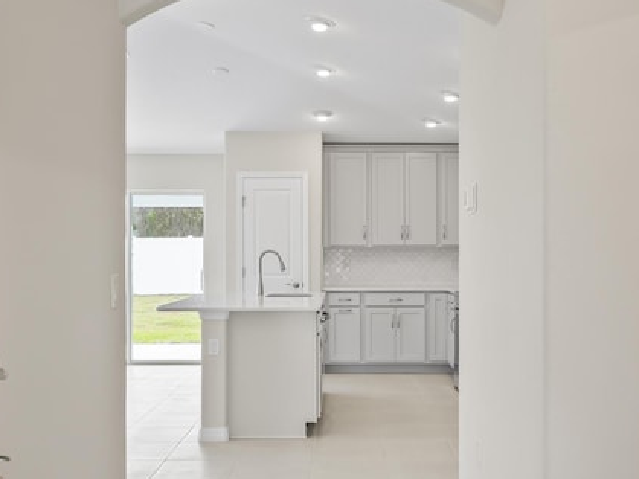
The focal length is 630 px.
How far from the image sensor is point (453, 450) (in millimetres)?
4137

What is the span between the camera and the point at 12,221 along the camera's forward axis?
1.50 metres

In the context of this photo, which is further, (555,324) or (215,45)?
(215,45)

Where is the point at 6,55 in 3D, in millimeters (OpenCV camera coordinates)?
(-703, -412, 1494)

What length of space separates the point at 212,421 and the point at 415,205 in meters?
3.77

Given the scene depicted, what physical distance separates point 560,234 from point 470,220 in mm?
1116

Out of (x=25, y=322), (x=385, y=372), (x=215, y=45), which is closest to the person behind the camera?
(x=25, y=322)

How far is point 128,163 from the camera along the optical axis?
7939 millimetres

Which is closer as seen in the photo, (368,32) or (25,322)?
(25,322)

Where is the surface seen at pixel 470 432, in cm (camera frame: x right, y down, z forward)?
(68, 87, 280)

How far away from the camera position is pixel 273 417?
14.8 ft

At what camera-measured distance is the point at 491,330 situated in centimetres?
239

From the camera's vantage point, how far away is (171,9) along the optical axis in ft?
12.7

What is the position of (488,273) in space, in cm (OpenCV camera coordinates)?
(66, 14, 246)

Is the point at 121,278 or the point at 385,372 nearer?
the point at 121,278

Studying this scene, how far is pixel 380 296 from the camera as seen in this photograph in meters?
7.07

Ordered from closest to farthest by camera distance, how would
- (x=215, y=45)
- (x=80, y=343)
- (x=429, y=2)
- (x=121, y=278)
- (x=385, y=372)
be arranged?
1. (x=80, y=343)
2. (x=121, y=278)
3. (x=429, y=2)
4. (x=215, y=45)
5. (x=385, y=372)

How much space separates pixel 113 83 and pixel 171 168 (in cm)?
592

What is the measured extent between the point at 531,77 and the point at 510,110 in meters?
0.26

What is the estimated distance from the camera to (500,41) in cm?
229

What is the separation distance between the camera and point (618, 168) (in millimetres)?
1692

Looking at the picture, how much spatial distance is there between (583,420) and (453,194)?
224 inches

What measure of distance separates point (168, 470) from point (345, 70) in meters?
3.08
